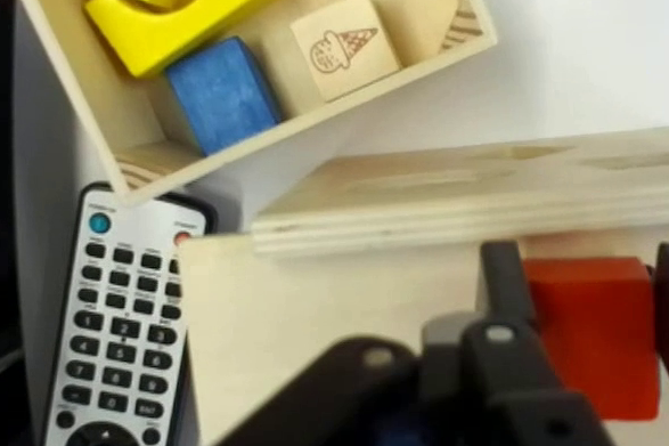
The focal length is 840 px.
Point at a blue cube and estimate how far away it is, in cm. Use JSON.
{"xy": [222, 91], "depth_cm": 30.4}
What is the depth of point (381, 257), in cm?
19.4
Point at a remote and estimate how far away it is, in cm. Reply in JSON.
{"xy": [115, 391], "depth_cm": 31.6}
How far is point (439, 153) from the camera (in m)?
0.309
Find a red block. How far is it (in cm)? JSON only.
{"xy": [592, 291], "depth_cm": 16.1}
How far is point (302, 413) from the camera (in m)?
0.107
